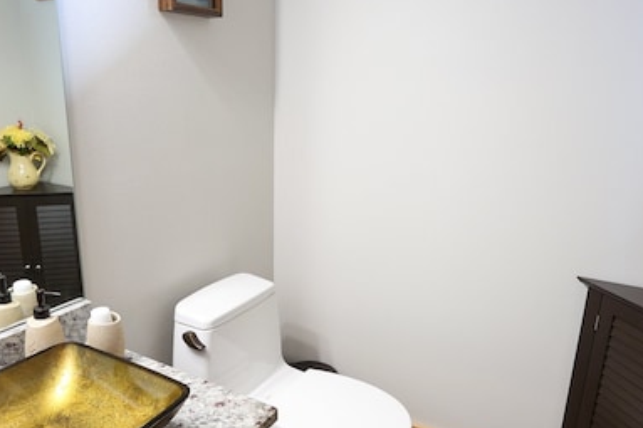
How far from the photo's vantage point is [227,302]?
164cm

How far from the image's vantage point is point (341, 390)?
1736 millimetres

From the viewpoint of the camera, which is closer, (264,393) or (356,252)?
(264,393)

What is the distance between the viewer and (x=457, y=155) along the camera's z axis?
1.79m

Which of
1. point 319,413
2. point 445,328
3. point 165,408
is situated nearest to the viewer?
point 165,408

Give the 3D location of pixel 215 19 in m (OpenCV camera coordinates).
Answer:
(-0.35, -0.63, 1.70)

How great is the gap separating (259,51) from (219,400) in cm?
133

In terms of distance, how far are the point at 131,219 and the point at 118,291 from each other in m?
0.21

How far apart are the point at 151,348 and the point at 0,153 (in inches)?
31.6

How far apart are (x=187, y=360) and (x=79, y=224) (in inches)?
21.4

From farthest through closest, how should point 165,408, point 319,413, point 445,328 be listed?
point 445,328, point 319,413, point 165,408

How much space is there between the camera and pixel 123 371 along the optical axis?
102cm

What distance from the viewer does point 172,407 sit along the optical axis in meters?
0.87

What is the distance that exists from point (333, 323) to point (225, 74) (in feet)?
3.55

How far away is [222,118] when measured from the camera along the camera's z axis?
5.88 feet

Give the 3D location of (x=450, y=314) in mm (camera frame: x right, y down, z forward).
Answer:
(462, 369, 1918)

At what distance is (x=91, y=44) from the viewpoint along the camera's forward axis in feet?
4.19

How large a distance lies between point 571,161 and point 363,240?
2.44 ft

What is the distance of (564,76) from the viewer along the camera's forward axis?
162 cm

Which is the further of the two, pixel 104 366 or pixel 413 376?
pixel 413 376

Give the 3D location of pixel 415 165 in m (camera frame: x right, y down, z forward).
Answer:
(0.32, -0.17, 1.87)

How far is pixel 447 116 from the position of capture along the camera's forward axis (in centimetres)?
178

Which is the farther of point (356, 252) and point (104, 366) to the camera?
point (356, 252)
